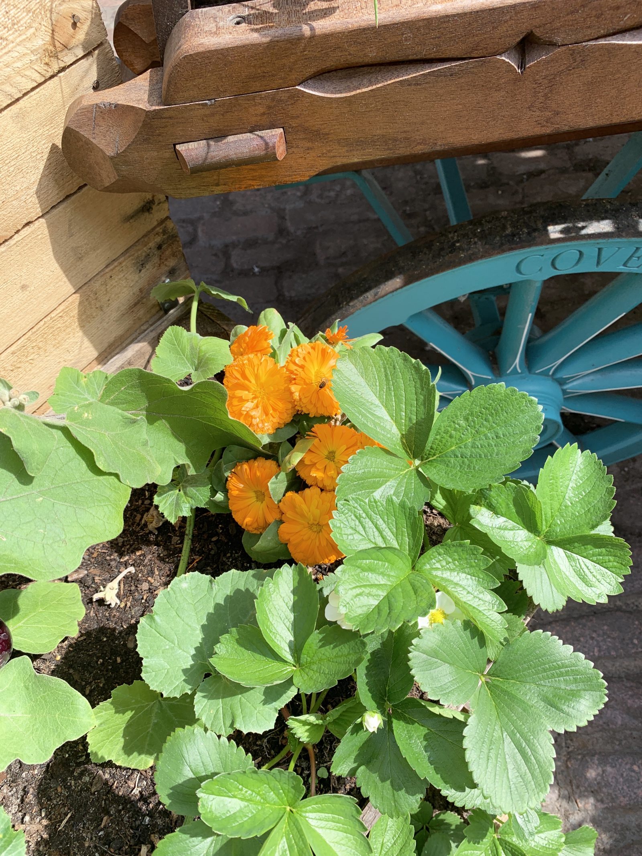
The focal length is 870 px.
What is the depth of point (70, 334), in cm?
83.1
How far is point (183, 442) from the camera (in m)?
0.705
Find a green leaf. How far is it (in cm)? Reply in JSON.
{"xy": [177, 419], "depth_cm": 69.5}
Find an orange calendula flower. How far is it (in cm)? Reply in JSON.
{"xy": [259, 393], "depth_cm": 67.4}
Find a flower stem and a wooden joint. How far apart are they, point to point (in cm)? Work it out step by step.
Flower stem: pixel (187, 543), depth ≈ 73.8 cm
Wooden joint: pixel (232, 151), depth ≈ 68.9 cm
Offset across the image ≈ 32.0 cm
Depth offset = 73.8 − 68.9 = 4.9 cm
Distance = √(offset across the image² + depth offset²) = √(32.0² + 4.9²) = 32.4 cm
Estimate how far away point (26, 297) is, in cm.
77.0
